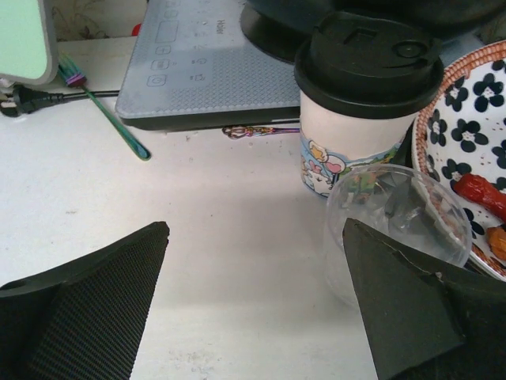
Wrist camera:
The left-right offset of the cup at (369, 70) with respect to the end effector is 0.067 m to the right.
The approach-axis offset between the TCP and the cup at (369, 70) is 0.074 m.
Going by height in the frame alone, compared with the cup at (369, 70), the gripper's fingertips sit lower.
